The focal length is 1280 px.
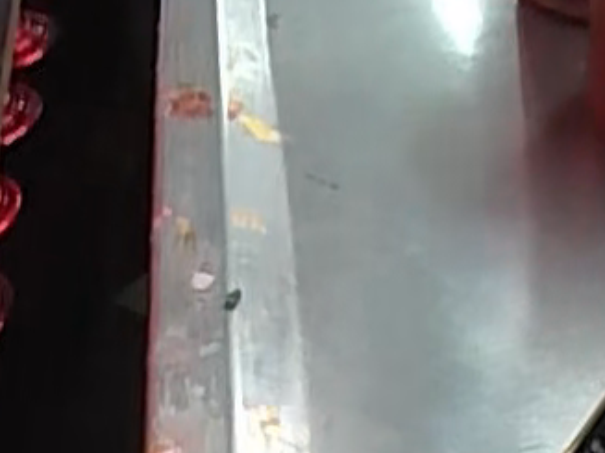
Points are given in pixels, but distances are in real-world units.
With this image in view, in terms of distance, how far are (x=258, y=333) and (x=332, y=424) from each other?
44 mm

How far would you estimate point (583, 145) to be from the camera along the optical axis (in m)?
0.476

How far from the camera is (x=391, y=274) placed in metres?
0.424

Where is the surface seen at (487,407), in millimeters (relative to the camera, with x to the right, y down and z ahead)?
(53, 52, 366)

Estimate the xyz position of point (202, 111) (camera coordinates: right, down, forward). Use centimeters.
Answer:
(-3.6, -4.2, 49.4)

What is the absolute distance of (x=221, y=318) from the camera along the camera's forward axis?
401 mm

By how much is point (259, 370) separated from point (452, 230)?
9.4 cm

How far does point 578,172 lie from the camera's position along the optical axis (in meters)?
0.470

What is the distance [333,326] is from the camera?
0.408m

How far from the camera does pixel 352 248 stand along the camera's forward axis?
1.435 feet

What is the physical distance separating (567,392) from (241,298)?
107mm

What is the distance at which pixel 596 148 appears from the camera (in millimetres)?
472

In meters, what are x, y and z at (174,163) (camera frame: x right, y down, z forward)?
(-0.044, -0.022, 0.464)

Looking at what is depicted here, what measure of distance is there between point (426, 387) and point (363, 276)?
61 millimetres

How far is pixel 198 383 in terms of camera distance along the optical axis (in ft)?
1.247

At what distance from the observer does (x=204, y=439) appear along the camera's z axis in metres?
0.364
